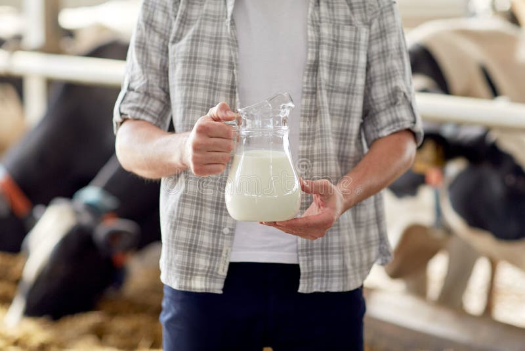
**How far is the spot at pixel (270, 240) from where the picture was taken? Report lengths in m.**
About 1.677 m.

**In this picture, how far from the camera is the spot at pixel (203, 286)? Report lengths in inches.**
About 65.3 in.

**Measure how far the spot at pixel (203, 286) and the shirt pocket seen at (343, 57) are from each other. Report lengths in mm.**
About 467 mm.

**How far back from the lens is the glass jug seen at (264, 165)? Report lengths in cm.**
About 152.4 cm.

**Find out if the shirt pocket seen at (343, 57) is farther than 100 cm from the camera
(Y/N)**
Y.

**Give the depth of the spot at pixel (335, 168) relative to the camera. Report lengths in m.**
About 1.710 m.

